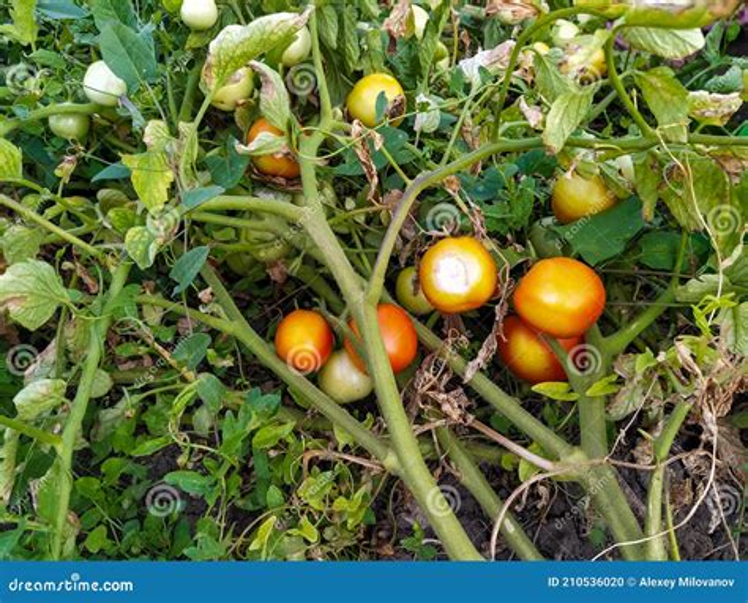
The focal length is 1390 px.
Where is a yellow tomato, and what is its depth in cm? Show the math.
Pixel: (458, 275)
Opposite edges: (422, 288), (494, 262)
Size in the image = √((494 - 422)² + (288 - 262)²) = 77 px
Physical size ≈ 5.5 cm
Distance = focal length · physical size / size in the image = 1390 · 5.5 / 77 = 99.3 cm
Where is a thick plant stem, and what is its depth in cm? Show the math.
Pixel: (84, 404)
Opposite edges: (52, 556), (119, 265)
Size in the image = √((119 - 52)² + (556 - 265)²) = 299 px
Physical size ≈ 20.4 cm
Distance = focal length · physical size / size in the image = 1390 · 20.4 / 299 = 94.8 cm
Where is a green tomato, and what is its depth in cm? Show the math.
Pixel: (343, 379)
Opposite edges: (325, 363), (365, 397)
Size in the image = √((365 - 325)² + (397 - 363)²) = 52 px
Physical size ≈ 3.9 cm
Distance = focal length · physical size / size in the image = 1390 · 3.9 / 52 = 104.2 cm
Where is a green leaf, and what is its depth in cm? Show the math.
Pixel: (248, 44)
Opposite edges: (202, 71), (310, 10)
Size in the image = √((310 - 202)² + (71 - 10)²) = 124 px
Physical size ≈ 8.2 cm
Distance = focal length · physical size / size in the image = 1390 · 8.2 / 124 = 91.9 cm
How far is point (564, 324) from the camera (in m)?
0.988
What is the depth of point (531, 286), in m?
0.996
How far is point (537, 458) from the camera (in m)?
1.004
